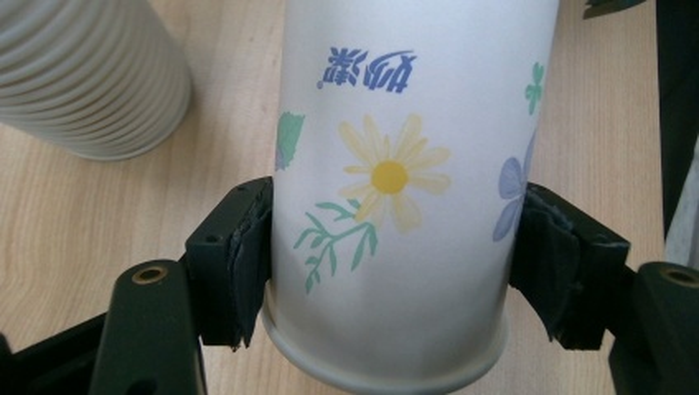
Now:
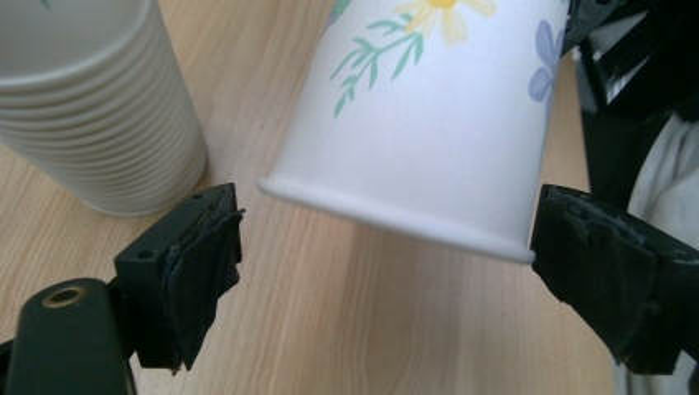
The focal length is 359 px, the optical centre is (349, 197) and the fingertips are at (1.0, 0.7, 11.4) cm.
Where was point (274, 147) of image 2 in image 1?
[267, 64]
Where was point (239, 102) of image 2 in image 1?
[222, 13]
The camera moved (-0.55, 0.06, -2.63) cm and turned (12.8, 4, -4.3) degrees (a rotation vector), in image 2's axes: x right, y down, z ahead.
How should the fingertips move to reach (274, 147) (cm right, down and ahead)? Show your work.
In image 1: (267, 64)
Lens distortion: small
Without the rotation = (267, 64) rotated by (-12.8, -4, 4.3) degrees = (253, 142)
Shift in x = 253 - 274 = -21 px
Pixels from centre = 253 - 349 = -96 px
Depth = (focal length * move right - pixels from centre * move ahead) / shift = (359 * (-0.55) - (-96) * (-2.63)) / (-21) = (-197.45 - 252.48) / (-21) = -449.93 / (-21) = 21.4 cm
Right of the camera = (x - centre x) * depth / focal length = (274 - 349) * 21.4 / 359 = -4.5 cm
Down from the camera = (y - centre y) * depth / focal length = (147 - 197) * 21.4 / 359 = -3.0 cm
From the fingertips = (right, down, depth) - fingertips = (-4.5, -3.0, 21.4) - (1.0, 0.7, 11.4) = (-5.5, -3.7, 10.0) cm
Between the fingers? no
